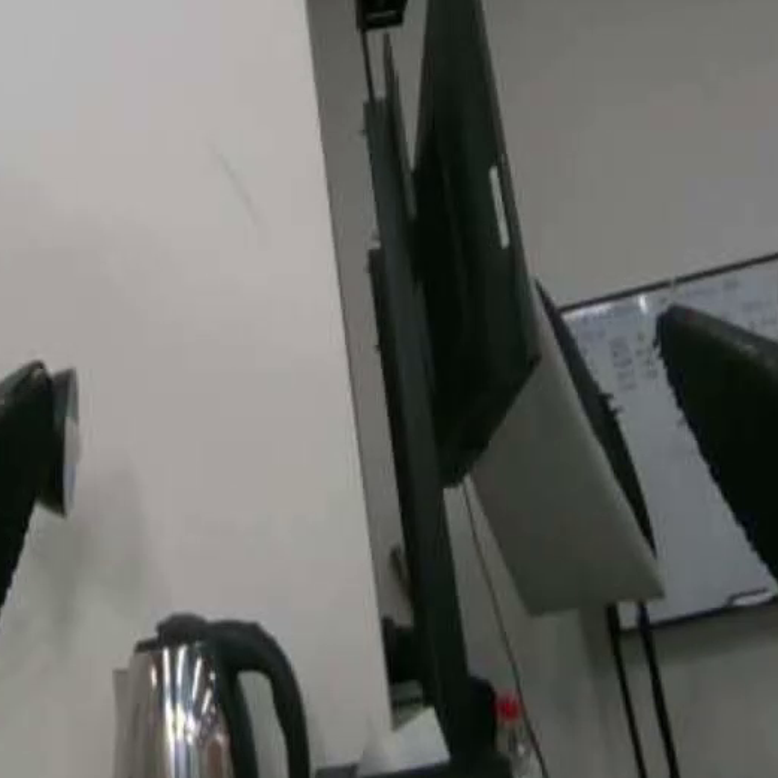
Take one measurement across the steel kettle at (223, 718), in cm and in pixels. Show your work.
Actual span ~ 18.9 cm
Edge pixels: (118, 718), (303, 718)
Span in pixels = 303 - 118 = 185 px
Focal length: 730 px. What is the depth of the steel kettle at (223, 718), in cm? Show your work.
Distance = focal length * actual span / span in pixels = 730 * 18.9 / 185 = 74.6 cm
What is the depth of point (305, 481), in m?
0.896
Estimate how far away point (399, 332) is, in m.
1.060
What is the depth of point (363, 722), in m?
0.840
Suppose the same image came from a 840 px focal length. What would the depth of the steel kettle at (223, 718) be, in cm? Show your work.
Distance = focal length * actual span / span in pixels = 840 * 18.9 / 185 = 85.8 cm
